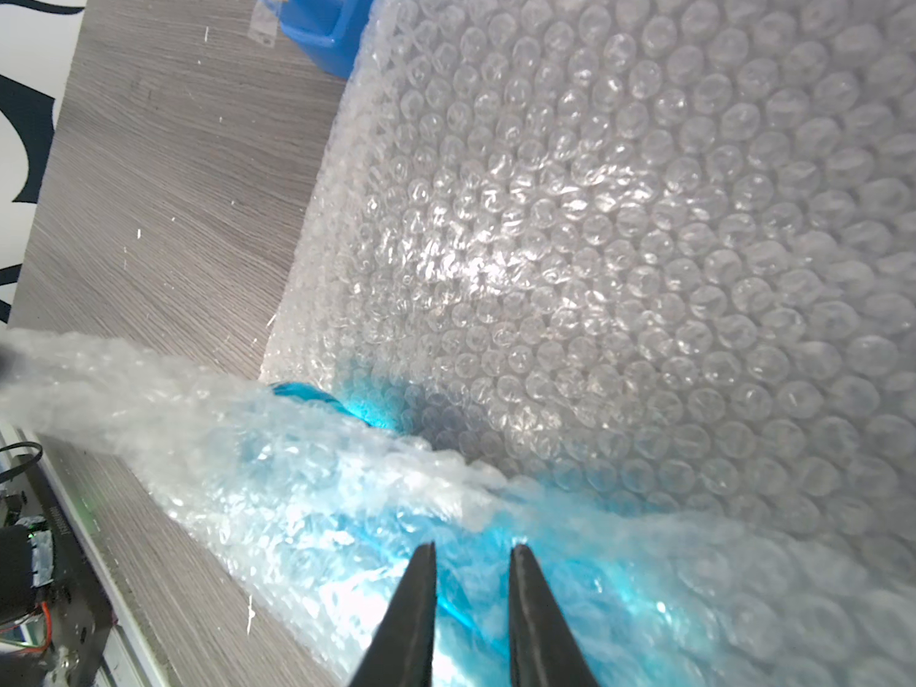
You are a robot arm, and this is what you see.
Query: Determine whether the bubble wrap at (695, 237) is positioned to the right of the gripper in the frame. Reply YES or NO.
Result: YES
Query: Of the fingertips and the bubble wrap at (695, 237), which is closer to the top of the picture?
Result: the bubble wrap at (695, 237)
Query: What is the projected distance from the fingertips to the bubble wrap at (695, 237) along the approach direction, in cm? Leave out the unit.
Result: 4.9
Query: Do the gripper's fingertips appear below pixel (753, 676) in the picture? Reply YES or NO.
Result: NO
